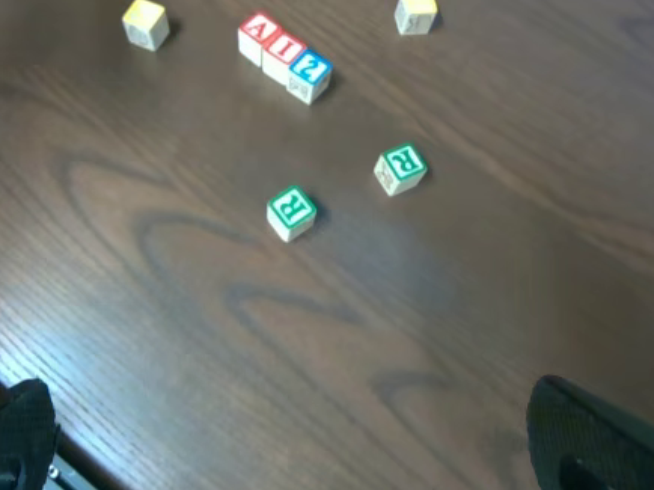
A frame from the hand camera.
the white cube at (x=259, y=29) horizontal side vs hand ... Left
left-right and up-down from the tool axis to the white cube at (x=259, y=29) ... 0.025 m left, then 0.059 m up
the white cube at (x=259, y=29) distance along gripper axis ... 0.416 m
